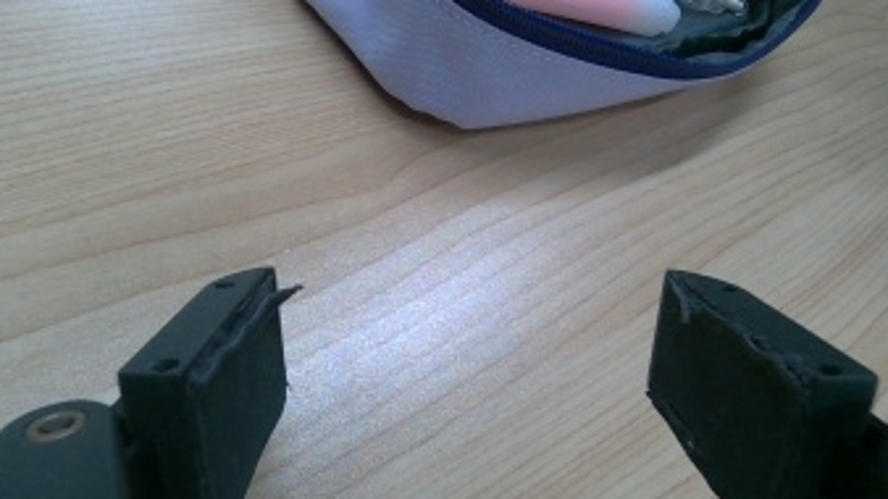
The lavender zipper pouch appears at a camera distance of 15.5 cm.
